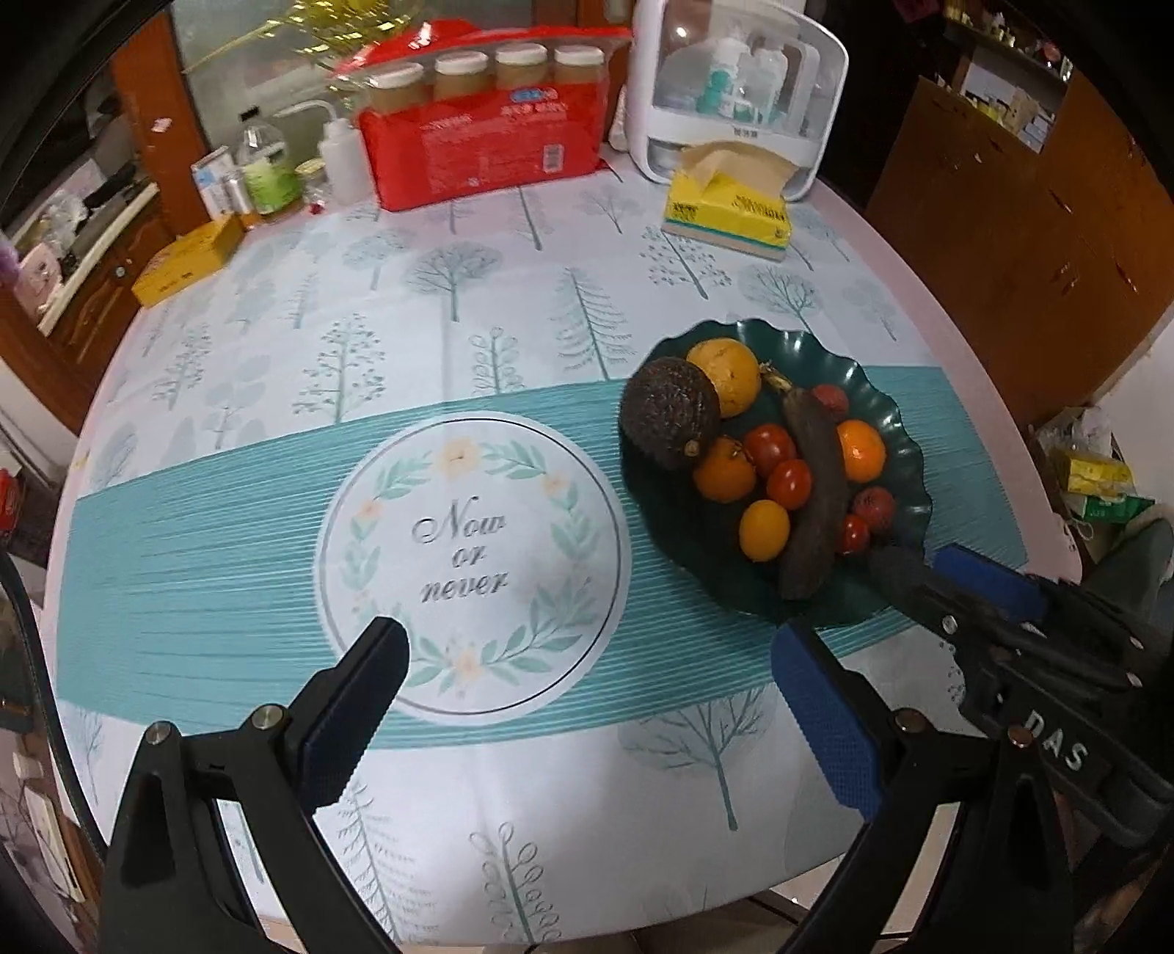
Tell me the width of the dark avocado at pixel x=670, y=409 in the real world. No need to be exact.
Answer:
2 inches.
distance camera the dark green scalloped plate at pixel x=695, y=531
No need to be exact.
Answer:
10 inches.
